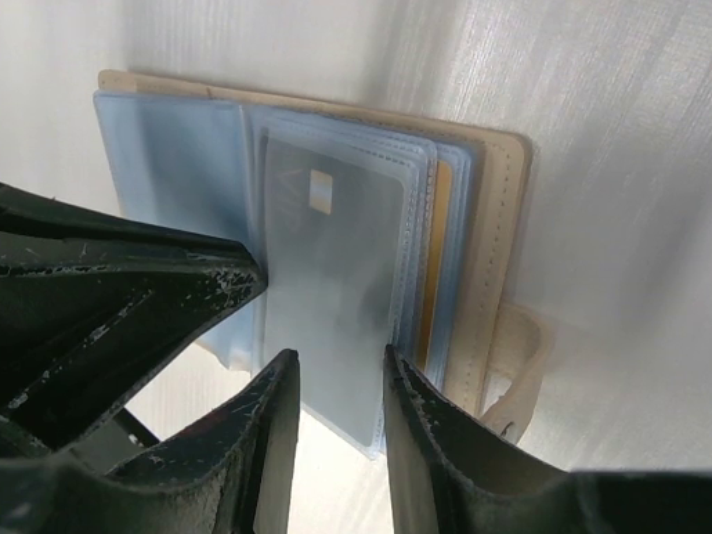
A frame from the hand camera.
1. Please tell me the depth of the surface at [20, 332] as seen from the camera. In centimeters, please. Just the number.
14.1
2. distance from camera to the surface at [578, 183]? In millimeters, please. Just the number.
118
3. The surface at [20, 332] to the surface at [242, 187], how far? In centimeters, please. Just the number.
7.4
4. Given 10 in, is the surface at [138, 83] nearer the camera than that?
Yes.
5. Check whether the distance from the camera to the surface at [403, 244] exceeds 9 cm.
Yes.
